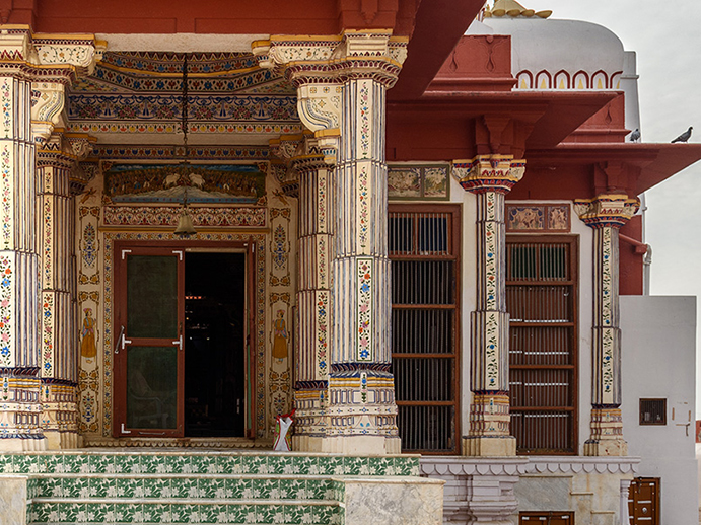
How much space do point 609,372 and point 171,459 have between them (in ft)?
21.1

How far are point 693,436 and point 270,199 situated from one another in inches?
259

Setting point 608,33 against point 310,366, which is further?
point 608,33

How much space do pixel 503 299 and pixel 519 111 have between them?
1.98m

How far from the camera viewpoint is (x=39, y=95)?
25.1ft

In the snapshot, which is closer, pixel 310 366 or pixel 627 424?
pixel 310 366

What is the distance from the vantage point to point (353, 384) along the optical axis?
7.78 metres

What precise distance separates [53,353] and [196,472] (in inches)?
109

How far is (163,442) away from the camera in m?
11.0

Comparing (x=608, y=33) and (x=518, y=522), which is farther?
(x=608, y=33)

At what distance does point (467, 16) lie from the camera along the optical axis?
9.06 meters

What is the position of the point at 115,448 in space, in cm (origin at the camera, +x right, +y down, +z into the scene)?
(-243, 193, 1061)

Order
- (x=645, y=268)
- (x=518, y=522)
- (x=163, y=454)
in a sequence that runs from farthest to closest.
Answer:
(x=645, y=268) > (x=518, y=522) > (x=163, y=454)

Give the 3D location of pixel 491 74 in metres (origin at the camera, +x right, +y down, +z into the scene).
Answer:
(1.50, -2.06, 11.93)

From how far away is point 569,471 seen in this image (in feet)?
38.3

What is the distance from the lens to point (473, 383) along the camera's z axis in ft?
37.9

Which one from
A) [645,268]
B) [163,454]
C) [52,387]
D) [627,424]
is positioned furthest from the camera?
[645,268]

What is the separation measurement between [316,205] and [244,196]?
121 cm

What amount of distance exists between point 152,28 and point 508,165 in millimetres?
4922

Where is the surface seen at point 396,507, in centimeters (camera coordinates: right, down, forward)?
(28, 159, 693)

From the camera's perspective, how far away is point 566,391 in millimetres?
12532

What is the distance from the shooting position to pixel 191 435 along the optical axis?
1132cm

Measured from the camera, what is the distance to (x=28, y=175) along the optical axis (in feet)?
24.7
